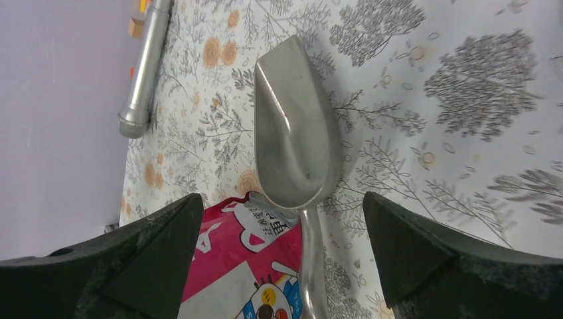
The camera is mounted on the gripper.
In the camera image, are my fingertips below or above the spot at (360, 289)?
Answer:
Above.
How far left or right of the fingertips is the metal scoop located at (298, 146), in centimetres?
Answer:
Right by 1.4 centimetres.
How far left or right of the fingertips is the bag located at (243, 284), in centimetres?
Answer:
Left by 2.9 centimetres.
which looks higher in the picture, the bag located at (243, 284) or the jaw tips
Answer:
The jaw tips.
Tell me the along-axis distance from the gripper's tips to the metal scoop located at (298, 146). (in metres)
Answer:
0.100 metres.
